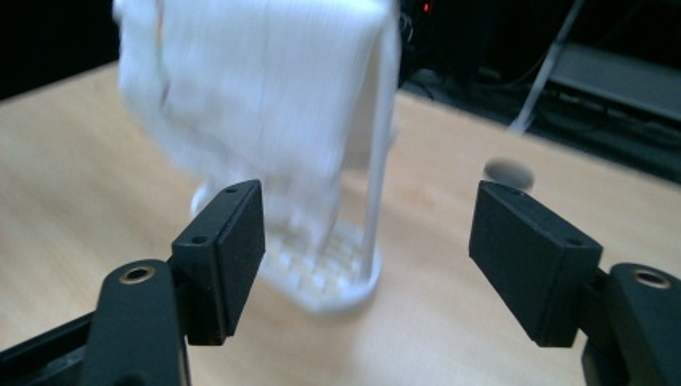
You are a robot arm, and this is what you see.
Subtracting the depth of the spot at pixel (110, 314) from that of the spot at pixel (638, 217) gives 10.4 in.
The spot at pixel (448, 113) appears at a camera distance of 17.4 in.
Looking through the camera, the spot at pixel (648, 232) is about 12.1 in away.
The distance between the camera and the spot at pixel (103, 110) comes out to 16.7 in.
Comparing how far the spot at pixel (551, 180) and the spot at pixel (108, 87) are from the camera, the nearer is the spot at pixel (551, 180).
Straight-line distance, the spot at pixel (103, 110) to the spot at pixel (110, 314): 18.2 in.
Measured in 3D, the distance from the spot at pixel (108, 87) to the spot at pixel (638, 217) is 24.7 in.
